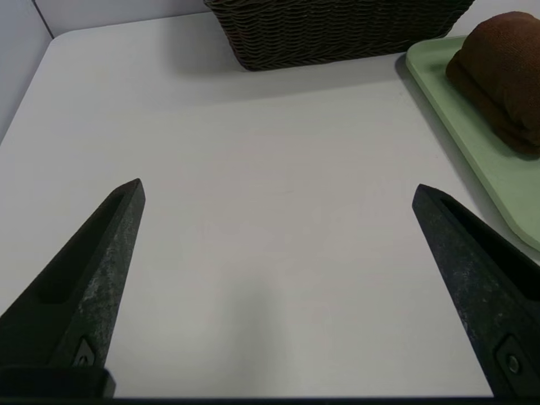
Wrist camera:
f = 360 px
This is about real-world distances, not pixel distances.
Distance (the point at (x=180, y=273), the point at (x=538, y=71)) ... 30.8 cm.
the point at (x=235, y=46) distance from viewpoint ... 37.5 cm.
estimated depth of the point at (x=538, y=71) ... 28.6 cm.
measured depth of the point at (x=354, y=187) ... 29.7 cm.
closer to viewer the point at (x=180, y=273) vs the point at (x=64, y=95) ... The point at (x=180, y=273).
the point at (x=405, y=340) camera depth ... 22.6 cm.
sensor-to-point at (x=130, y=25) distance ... 48.5 cm.
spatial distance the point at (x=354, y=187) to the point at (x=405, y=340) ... 12.0 cm.
